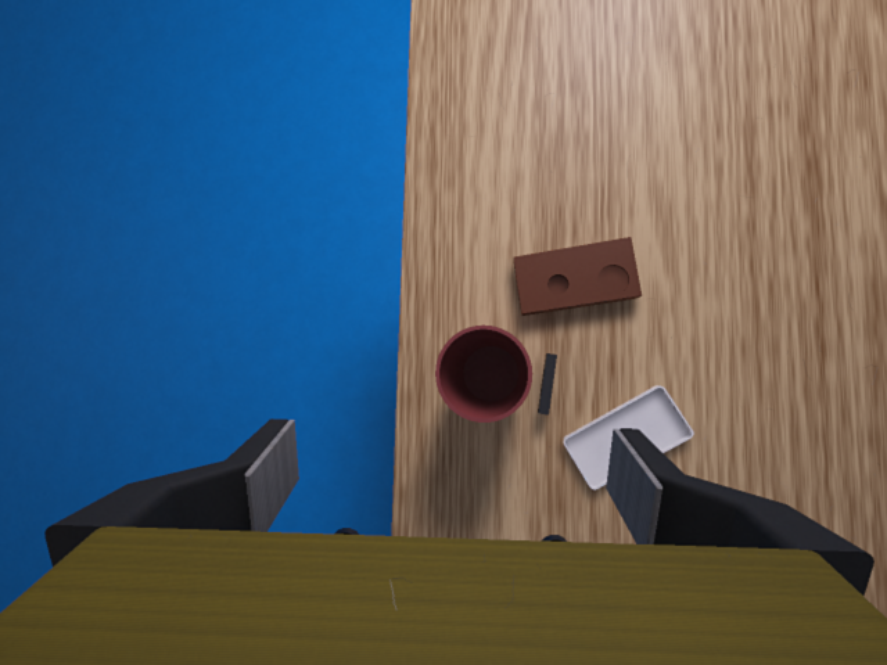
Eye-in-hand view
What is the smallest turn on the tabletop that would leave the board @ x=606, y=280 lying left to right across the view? 8°
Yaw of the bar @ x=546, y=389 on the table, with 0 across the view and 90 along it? 81°
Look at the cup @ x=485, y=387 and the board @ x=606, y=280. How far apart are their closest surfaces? 1.5 inches
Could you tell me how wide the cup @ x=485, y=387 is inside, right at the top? 3.2 inches
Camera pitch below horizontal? 79°
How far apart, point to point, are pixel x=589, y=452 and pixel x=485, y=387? 5.3 inches
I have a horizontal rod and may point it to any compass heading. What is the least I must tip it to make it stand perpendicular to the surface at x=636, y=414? 90°
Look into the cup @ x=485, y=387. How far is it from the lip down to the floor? 4.5 inches
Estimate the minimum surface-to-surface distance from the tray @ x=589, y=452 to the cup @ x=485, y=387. 2.8 inches
